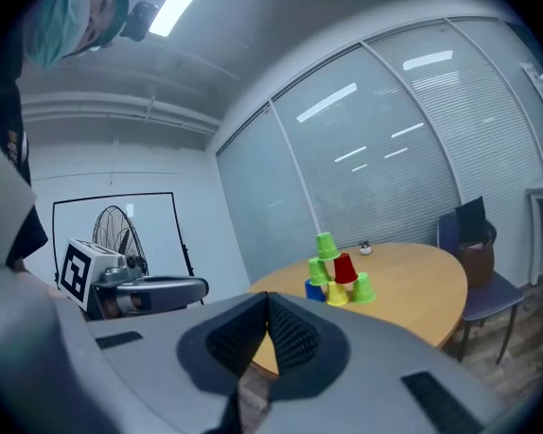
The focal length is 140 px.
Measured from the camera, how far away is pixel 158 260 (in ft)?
3.44

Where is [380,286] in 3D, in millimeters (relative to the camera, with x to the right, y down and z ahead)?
(374, 233, 387)

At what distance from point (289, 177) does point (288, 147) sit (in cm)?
28.9

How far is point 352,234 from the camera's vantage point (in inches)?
39.27

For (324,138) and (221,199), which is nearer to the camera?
(324,138)

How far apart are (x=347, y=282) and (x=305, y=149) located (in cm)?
111.2

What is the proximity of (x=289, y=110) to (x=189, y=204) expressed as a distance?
5.062 feet

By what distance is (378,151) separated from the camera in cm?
82.4

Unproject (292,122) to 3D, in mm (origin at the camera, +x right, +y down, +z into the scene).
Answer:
(200, -891, 1200)

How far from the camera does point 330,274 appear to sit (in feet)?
2.09

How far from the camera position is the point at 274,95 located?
4.144 feet

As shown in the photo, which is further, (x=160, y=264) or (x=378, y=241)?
(x=160, y=264)

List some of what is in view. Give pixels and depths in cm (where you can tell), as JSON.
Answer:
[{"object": "cup pyramid", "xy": [337, 271], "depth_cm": 39.3}, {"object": "standing fan", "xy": [122, 227]}]

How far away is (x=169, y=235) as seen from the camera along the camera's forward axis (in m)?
1.19

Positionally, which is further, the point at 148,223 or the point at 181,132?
the point at 181,132

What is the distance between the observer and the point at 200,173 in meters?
1.86

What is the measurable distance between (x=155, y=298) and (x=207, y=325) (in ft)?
0.30

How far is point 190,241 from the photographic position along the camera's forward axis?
1493 millimetres
